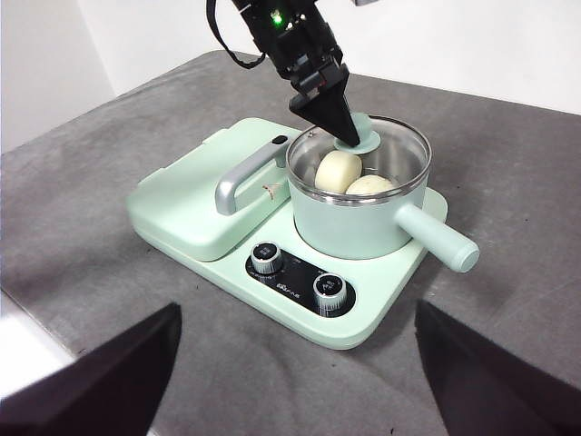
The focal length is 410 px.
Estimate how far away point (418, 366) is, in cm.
41.4
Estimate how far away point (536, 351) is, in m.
0.41
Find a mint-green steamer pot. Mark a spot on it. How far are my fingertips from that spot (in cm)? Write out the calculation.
Where the fingertips would meet: at (301, 315), depth ≈ 12.3 cm
Mint-green steamer pot: at (343, 226), depth ≈ 42.2 cm
Forward = object depth − fingertip depth = 42.2 − 12.3 = 29.9 cm
Right of the fingertips ≈ 4.6 cm
Down from the fingertips ≈ -1.9 cm
Total distance = √(forward² + right² + down²) = √(29.9² + 4.6² + (-1.9)²) = 30.3 cm
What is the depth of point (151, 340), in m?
0.10
